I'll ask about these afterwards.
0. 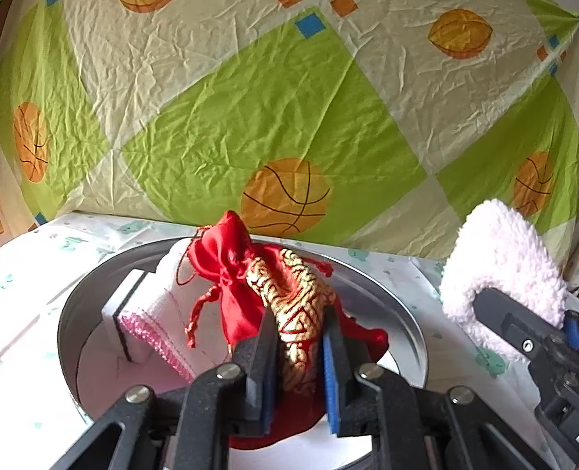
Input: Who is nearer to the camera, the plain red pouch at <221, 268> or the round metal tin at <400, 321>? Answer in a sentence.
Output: Of the round metal tin at <400, 321> and the plain red pouch at <221, 268>, the one nearer the lens is the plain red pouch.
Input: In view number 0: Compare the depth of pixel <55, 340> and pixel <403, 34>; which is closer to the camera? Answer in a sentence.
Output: For pixel <55, 340> versus pixel <403, 34>, closer to the camera is pixel <55, 340>.
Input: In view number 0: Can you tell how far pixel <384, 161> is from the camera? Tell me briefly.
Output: The picture puts pixel <384, 161> at a depth of 46.7 cm.
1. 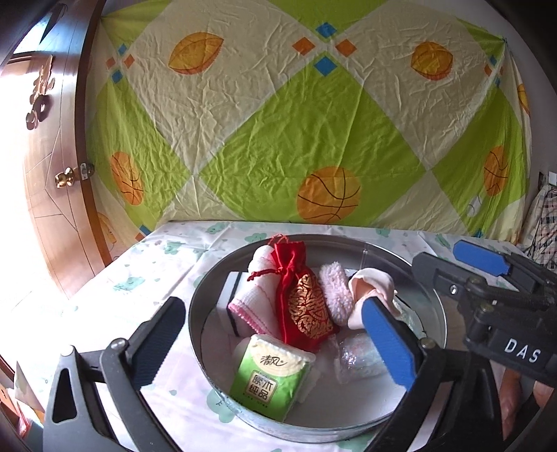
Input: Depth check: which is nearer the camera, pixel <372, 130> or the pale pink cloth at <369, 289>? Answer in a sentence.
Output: Measured from the camera, the closer of pixel <372, 130> and the pale pink cloth at <369, 289> is the pale pink cloth at <369, 289>.
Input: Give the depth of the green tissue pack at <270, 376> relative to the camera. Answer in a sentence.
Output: Measured from the camera, the green tissue pack at <270, 376> is 12.9 cm away.
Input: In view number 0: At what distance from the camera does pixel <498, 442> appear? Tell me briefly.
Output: The scene depth at pixel <498, 442> is 4.6 cm.
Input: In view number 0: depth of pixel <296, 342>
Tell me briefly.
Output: Pixel <296, 342> sits 9.6 cm from the camera.
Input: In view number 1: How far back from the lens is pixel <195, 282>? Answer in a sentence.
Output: Relative to the camera, pixel <195, 282> sits at a depth of 32.5 cm.
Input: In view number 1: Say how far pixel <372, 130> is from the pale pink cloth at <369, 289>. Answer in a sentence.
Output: The pale pink cloth at <369, 289> lies at a distance from pixel <372, 130> of about 35.4 cm.
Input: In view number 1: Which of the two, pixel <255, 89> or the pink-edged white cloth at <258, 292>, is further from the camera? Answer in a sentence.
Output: For pixel <255, 89> versus the pink-edged white cloth at <258, 292>, the deeper object is pixel <255, 89>.
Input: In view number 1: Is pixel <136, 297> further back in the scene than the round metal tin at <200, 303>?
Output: Yes.
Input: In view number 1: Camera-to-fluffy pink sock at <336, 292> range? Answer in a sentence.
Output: From where the picture was taken, the fluffy pink sock at <336, 292> is about 19.7 cm away.
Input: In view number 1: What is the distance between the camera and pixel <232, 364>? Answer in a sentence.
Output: Relative to the camera, pixel <232, 364> sits at a depth of 18.6 cm.
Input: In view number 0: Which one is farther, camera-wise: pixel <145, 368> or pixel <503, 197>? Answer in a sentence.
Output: From the camera's viewpoint, the farther of pixel <145, 368> and pixel <503, 197> is pixel <503, 197>.
